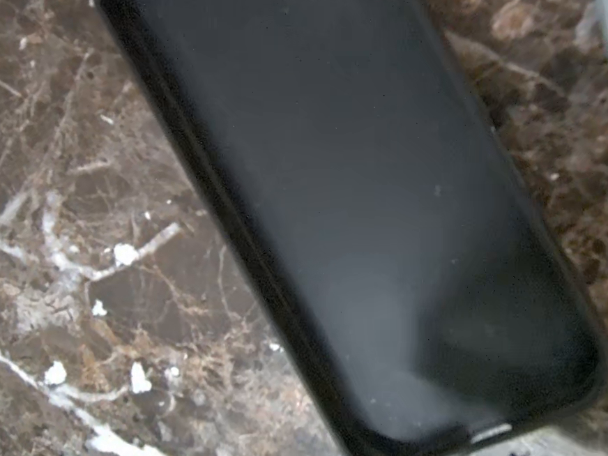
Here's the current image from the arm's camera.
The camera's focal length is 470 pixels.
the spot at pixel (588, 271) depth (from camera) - 0.09 m
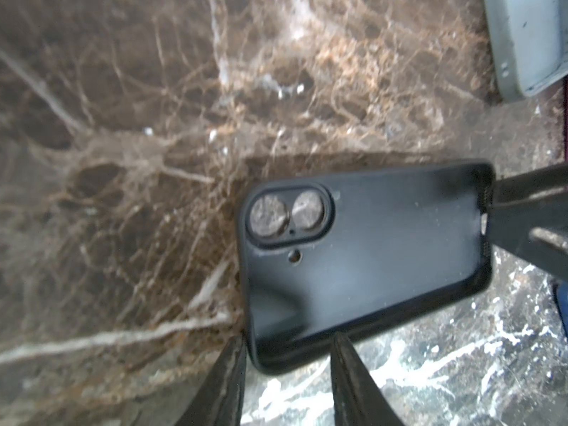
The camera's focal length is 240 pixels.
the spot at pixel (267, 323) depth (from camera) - 0.10 m
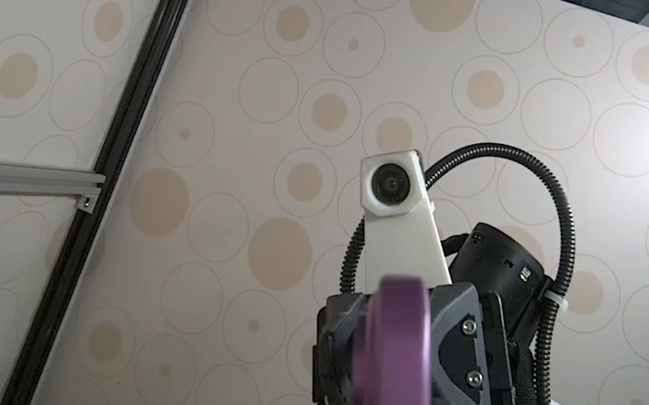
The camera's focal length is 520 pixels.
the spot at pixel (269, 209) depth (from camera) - 0.86 m
